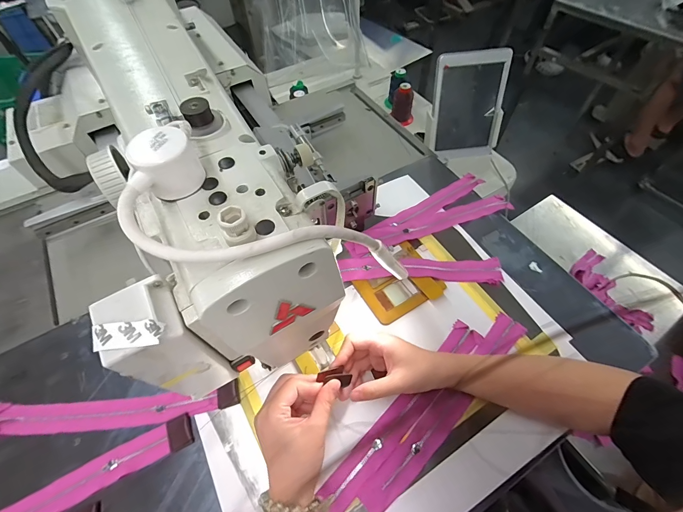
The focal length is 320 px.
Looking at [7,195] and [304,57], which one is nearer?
[7,195]

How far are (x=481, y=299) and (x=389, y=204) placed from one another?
0.697 ft

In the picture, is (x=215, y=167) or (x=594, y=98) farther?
(x=594, y=98)

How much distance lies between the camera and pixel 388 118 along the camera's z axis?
723 mm

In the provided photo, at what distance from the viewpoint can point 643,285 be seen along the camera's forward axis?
744 millimetres

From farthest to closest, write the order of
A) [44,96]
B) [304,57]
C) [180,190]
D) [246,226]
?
[304,57] → [44,96] → [180,190] → [246,226]

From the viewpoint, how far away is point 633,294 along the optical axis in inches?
28.72

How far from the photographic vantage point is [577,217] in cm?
86.0

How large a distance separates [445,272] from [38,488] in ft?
1.851

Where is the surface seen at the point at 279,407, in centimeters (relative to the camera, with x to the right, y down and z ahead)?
(-5.9, 14.5, 30.7)

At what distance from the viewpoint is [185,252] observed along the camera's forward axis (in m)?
0.186

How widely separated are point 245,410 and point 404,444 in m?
0.192

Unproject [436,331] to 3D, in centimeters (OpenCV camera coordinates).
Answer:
(13.0, 10.3, 43.7)

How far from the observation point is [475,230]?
52.3cm

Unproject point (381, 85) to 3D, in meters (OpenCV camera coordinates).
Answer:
(0.123, -0.524, 0.979)

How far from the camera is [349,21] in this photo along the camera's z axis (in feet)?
2.994

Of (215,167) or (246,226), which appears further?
(215,167)

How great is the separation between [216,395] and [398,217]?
373 millimetres

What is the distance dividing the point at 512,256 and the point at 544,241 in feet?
1.548

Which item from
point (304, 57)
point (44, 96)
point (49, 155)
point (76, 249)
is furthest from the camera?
point (304, 57)

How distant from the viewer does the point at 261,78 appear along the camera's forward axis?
27.67 inches

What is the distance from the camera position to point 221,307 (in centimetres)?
19.7

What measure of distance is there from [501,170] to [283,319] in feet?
2.373
